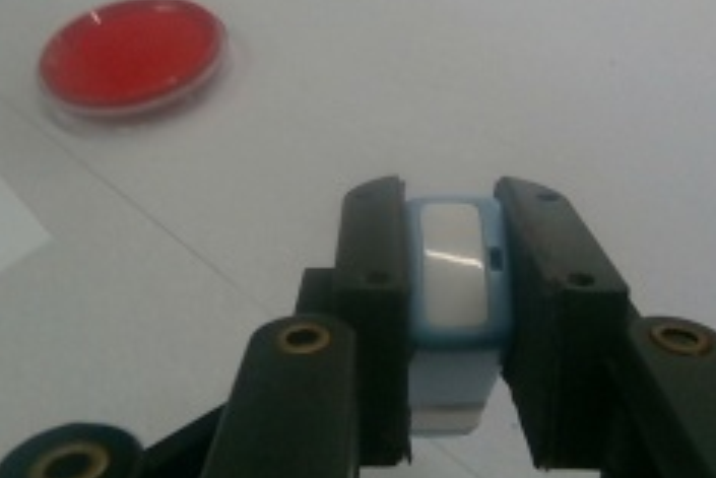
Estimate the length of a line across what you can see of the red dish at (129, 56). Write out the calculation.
Actual span ~ 7.8 cm
Edges: (41, 57), (220, 57)
Apparent span = 220 - 41 = 179 px
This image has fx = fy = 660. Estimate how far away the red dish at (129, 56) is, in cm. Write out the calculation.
Distance = focal length * actual span / apparent span = 660 * 7.8 / 179 = 28.8 cm
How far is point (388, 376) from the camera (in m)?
0.077
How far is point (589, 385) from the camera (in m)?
0.075
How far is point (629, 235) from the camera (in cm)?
22.1
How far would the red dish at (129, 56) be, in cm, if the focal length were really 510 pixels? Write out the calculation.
Distance = focal length * actual span / apparent span = 510 * 7.8 / 179 = 22.2 cm
